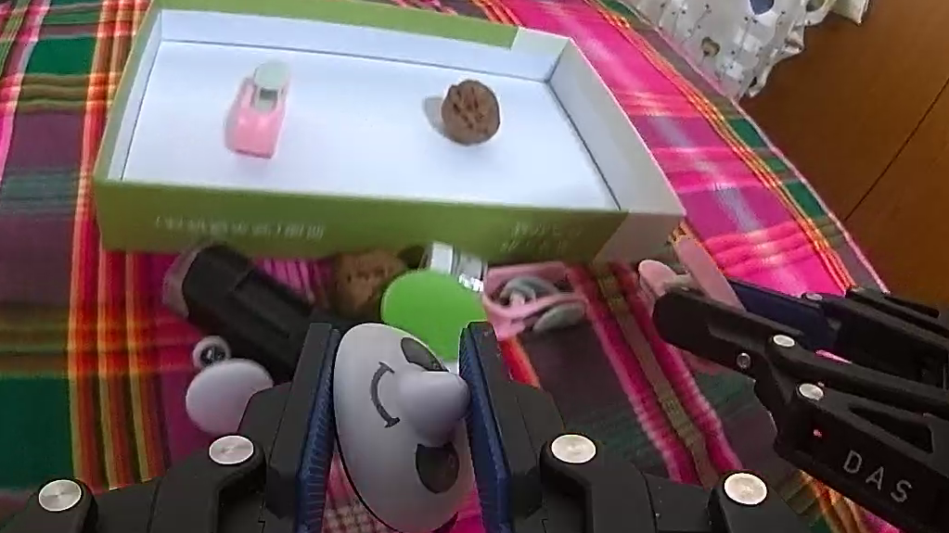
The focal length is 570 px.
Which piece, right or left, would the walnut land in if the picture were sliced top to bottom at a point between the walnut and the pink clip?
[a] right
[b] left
a
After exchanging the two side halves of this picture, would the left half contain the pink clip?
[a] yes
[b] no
b
